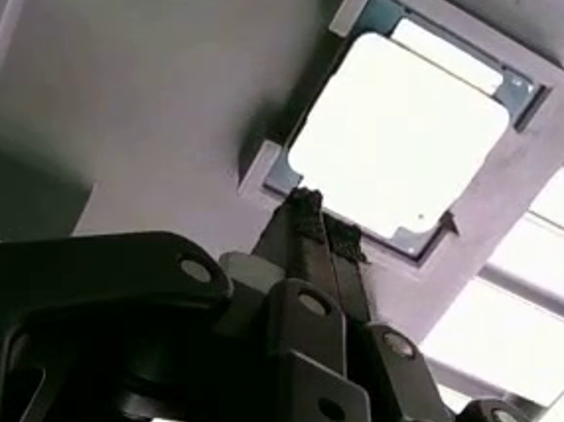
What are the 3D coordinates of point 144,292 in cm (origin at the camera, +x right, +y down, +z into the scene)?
(-1.8, 1.1, 10.1)

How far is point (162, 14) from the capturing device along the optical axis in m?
0.195

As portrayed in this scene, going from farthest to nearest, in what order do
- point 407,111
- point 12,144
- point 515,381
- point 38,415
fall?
point 515,381, point 12,144, point 407,111, point 38,415

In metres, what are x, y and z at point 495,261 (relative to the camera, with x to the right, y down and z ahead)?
(0.063, 0.015, 0.235)

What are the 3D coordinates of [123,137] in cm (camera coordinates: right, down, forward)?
(-4.2, -1.9, 20.9)

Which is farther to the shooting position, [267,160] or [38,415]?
[267,160]

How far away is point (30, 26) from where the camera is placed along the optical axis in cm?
19.6

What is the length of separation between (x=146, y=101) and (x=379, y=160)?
0.061 meters

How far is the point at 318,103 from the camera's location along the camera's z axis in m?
0.190

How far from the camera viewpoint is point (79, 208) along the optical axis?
20.8cm

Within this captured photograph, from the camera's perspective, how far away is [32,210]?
197 mm

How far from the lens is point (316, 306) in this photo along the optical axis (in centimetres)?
12.0

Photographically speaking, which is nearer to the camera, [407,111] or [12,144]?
[407,111]

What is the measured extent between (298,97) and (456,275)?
71 millimetres

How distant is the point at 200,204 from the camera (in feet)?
0.715

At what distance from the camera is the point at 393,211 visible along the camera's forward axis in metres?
0.203

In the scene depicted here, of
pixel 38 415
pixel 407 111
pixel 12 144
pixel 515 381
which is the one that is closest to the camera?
pixel 38 415

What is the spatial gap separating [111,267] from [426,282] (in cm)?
14.2

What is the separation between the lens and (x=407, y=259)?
213mm

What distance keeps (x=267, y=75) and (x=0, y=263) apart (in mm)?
119

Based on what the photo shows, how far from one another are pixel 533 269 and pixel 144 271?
160 millimetres

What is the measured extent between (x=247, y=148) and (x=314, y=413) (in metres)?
0.129

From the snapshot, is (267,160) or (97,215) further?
(97,215)
